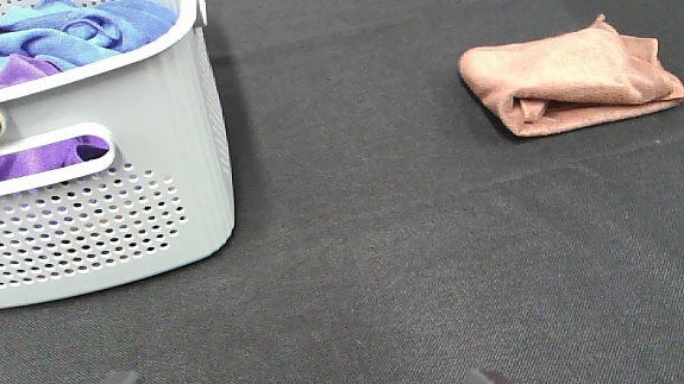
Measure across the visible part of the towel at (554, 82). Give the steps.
Actual span ~ 18.6 cm
Opposite edges: (480, 102), (656, 56)
Span in the image = sqrt((656 - 480)**2 + (102 - 56)**2) = 182 px
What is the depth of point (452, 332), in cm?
41.7
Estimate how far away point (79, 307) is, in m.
0.468
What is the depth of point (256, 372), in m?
0.413
